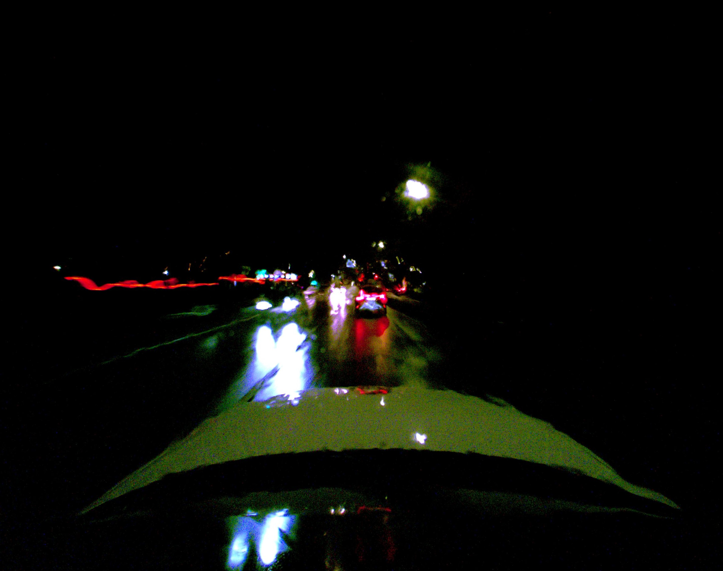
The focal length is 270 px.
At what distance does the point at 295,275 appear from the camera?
72.6 m

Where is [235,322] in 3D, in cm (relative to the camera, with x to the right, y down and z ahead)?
(-551, 161, 1138)

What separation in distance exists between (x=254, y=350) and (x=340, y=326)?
13.1 ft

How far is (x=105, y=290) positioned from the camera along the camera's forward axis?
39.7 feet

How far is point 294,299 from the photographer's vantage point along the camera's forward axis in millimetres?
13537

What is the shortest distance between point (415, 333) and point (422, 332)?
40cm

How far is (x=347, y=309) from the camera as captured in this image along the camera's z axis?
13.6 m

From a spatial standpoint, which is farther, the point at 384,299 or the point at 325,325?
the point at 384,299

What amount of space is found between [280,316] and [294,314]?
72cm

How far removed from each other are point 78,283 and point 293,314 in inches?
318

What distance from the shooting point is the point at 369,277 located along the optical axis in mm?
35682

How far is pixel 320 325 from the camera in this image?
10.5 m

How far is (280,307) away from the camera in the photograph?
514 inches

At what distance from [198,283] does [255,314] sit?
31.4ft

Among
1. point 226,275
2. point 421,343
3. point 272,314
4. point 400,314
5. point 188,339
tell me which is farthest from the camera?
point 226,275

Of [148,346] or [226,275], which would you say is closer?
[148,346]

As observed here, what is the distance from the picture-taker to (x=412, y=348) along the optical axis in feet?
21.9

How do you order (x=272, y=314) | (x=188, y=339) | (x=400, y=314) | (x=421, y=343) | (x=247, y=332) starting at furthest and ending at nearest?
1. (x=400, y=314)
2. (x=272, y=314)
3. (x=247, y=332)
4. (x=188, y=339)
5. (x=421, y=343)

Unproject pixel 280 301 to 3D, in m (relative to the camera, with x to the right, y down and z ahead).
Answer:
(-4.17, 0.83, 13.08)

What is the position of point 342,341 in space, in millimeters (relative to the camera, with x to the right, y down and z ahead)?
(-653, 1559, 7447)

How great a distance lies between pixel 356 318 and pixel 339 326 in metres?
3.24

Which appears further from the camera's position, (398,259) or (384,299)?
(398,259)

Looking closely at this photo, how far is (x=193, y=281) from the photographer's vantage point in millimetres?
20411
